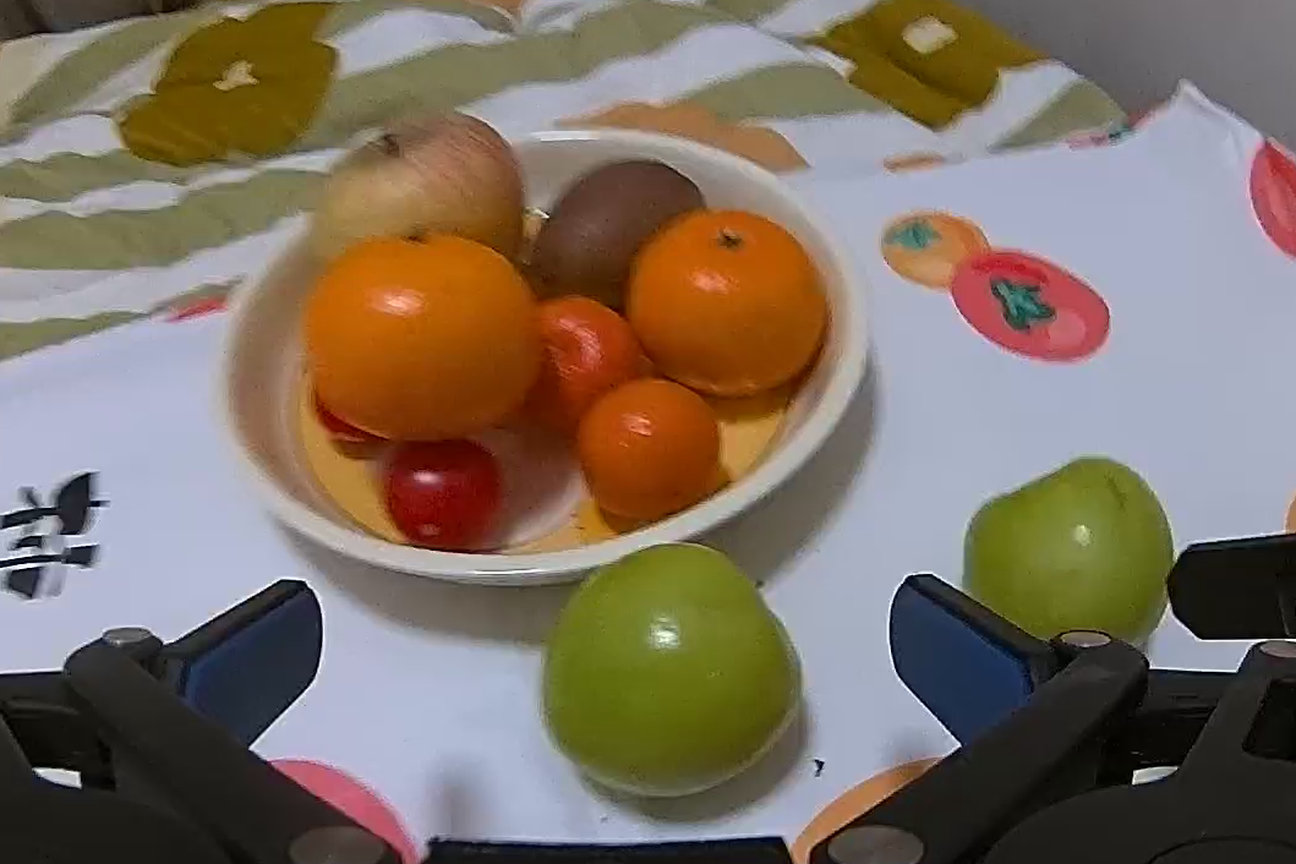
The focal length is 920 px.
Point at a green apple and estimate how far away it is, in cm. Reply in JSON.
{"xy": [670, 666], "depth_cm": 16.9}
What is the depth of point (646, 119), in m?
0.733
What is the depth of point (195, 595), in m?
0.241
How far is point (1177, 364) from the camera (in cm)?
27.6
